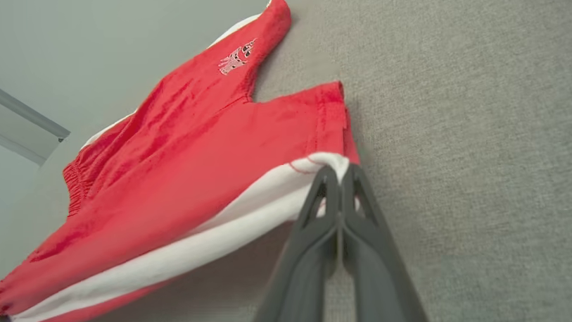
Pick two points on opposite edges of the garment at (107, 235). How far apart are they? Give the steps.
Physical size ≈ 27.9 cm
Edge pixels: (0, 315), (308, 89)
Size in the image = √((308 − 0)² + (315 − 89)²) = 382 px
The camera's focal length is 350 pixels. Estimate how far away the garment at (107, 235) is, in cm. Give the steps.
Distance from the camera = focal length × physical size ÷ size in the image = 350 × 27.9 ÷ 382 = 25.6 cm
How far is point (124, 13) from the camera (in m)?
0.799
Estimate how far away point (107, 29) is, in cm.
83.0
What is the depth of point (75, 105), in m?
1.018
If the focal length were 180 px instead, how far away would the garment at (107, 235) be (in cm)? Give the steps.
Distance from the camera = focal length × physical size ÷ size in the image = 180 × 27.9 ÷ 382 = 13.1 cm
